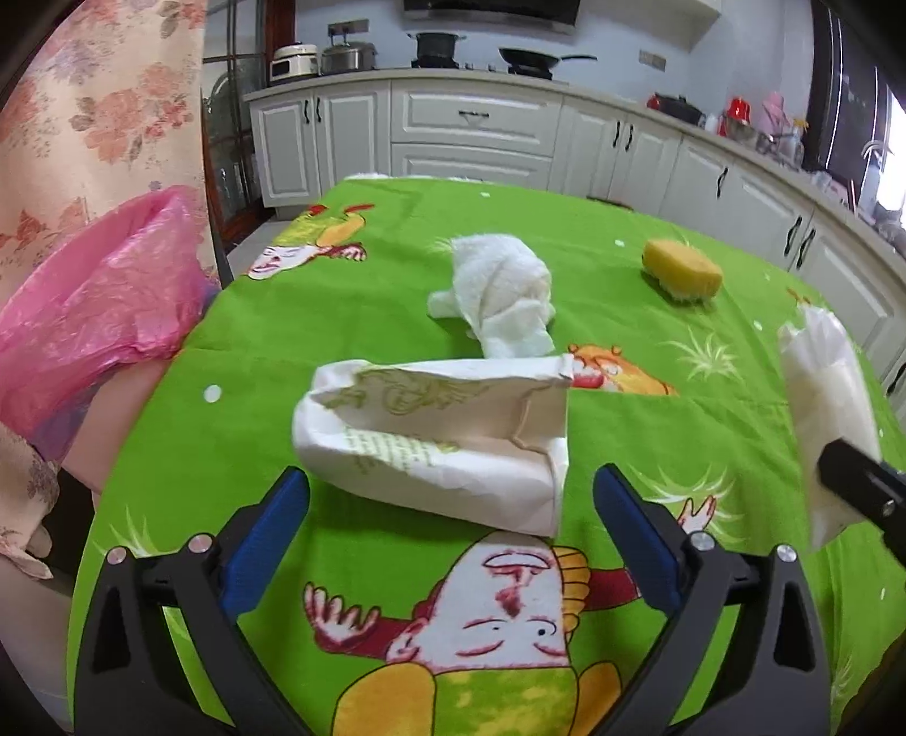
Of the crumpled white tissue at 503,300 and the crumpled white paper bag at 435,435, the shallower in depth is the crumpled white paper bag.
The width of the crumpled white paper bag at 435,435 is 51 millimeters.
